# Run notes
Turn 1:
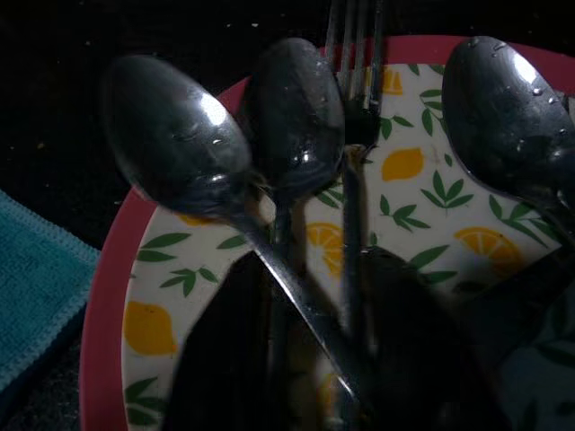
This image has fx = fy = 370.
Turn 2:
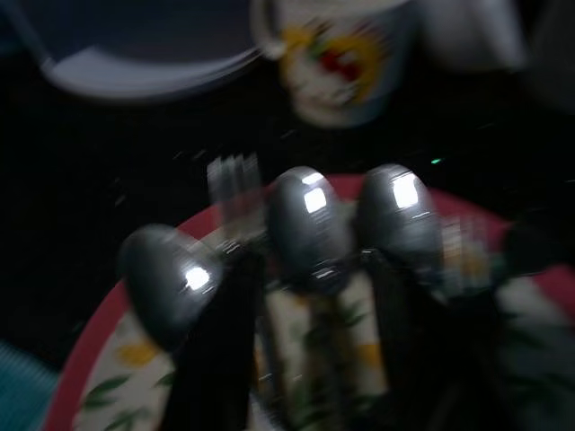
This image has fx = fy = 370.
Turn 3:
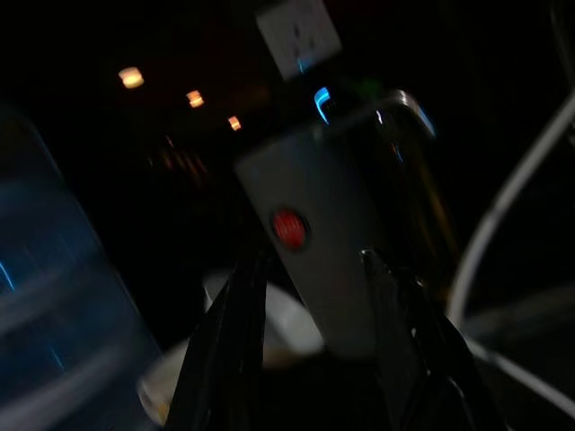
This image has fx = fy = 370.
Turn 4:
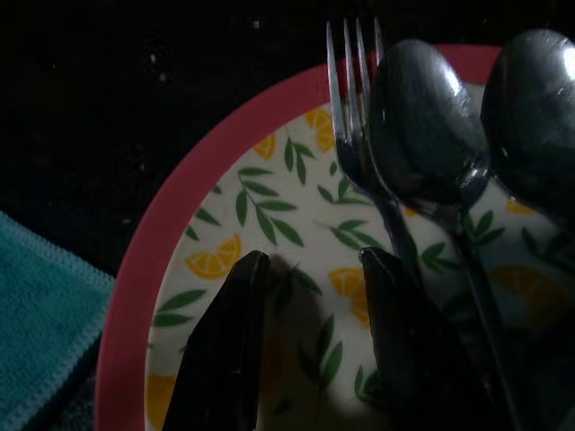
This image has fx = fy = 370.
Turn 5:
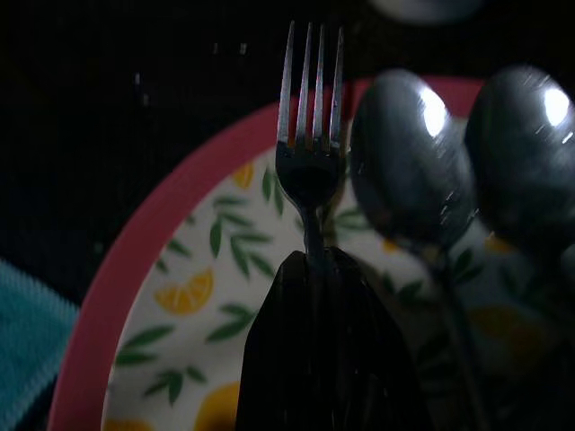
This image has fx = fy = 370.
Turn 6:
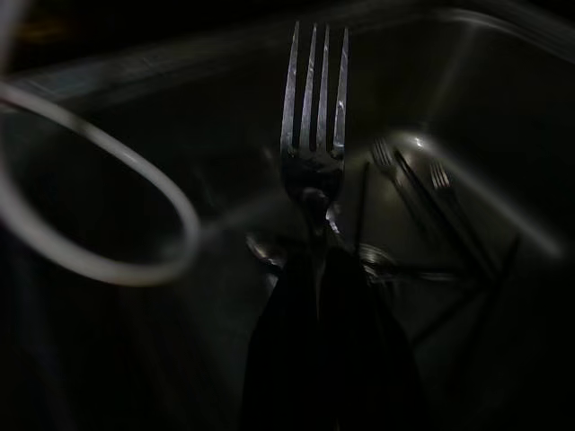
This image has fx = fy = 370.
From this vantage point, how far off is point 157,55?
Roughly 28.1 cm.
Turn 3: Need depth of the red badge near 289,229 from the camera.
Roughly 36.1 cm.
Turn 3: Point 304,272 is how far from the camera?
Roughly 37.3 cm.
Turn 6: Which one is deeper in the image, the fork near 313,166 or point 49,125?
Point 49,125.
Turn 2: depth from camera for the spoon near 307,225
Roughly 14.4 cm.
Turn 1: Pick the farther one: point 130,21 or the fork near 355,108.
Point 130,21.
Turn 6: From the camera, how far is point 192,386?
Roughly 31.8 cm.
